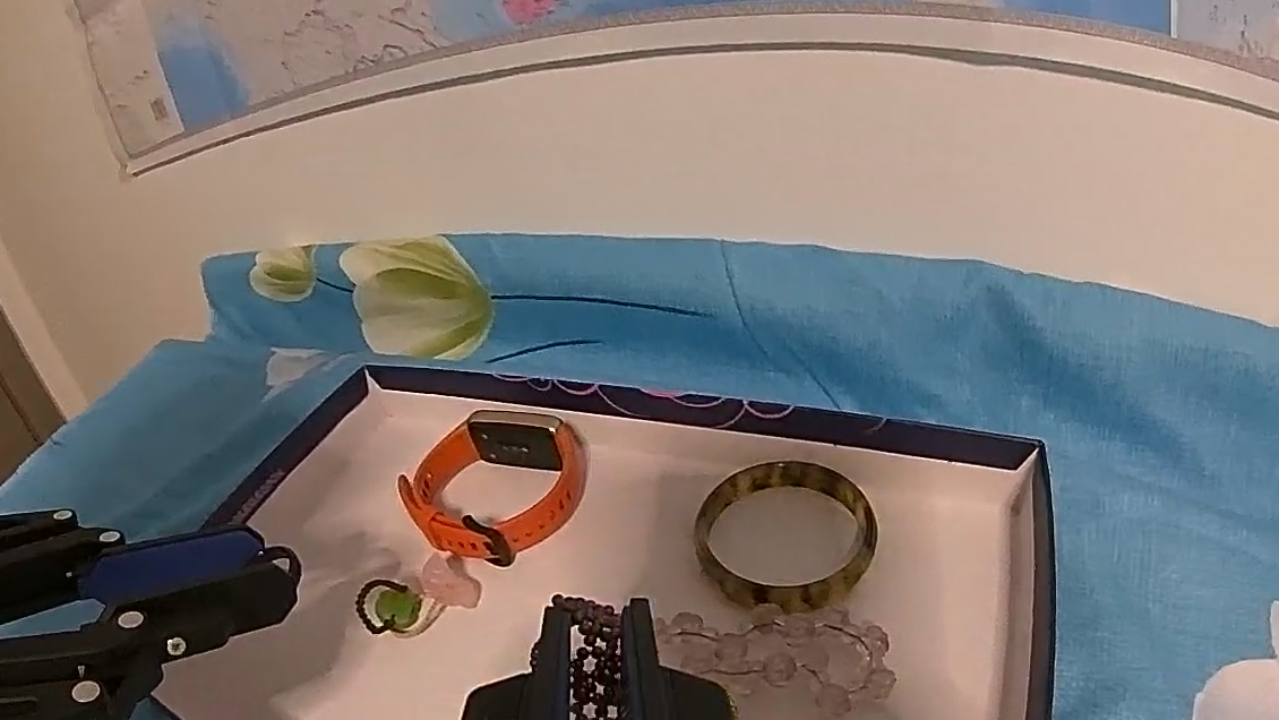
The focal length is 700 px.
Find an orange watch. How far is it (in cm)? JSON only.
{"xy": [531, 442], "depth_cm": 27.4}
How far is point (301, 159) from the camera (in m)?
0.42
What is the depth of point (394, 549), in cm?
26.6
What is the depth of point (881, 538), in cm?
22.0
